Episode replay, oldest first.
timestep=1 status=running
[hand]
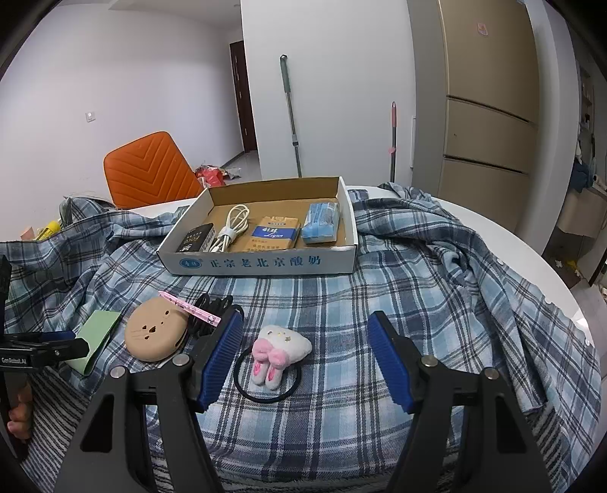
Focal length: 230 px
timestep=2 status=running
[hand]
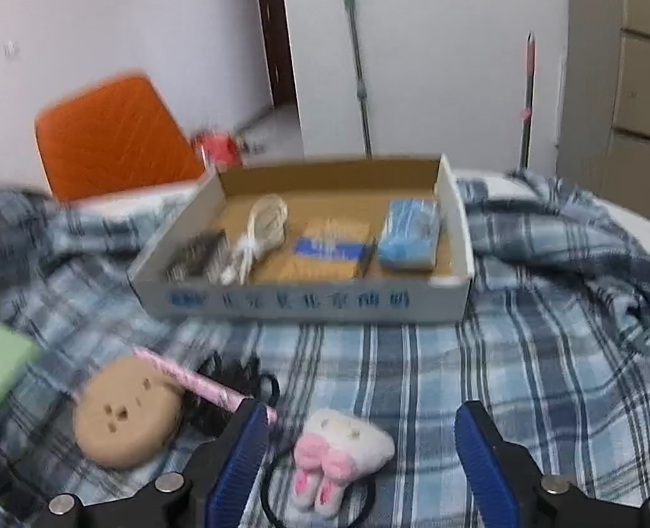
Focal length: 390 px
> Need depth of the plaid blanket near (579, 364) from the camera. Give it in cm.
Roughly 20.2 cm.
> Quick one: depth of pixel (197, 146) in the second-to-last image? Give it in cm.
Roughly 255.6 cm.
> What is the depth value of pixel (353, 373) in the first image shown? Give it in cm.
Roughly 16.4 cm.
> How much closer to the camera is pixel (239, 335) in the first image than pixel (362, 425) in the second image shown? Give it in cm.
6.1 cm.
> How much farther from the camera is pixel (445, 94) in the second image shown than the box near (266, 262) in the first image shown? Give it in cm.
96.9 cm.
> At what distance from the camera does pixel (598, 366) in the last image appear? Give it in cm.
Roughly 19.6 cm.
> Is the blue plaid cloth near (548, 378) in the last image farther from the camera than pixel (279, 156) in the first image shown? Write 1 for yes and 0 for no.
0
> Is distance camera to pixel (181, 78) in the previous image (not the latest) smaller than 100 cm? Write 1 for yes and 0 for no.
0
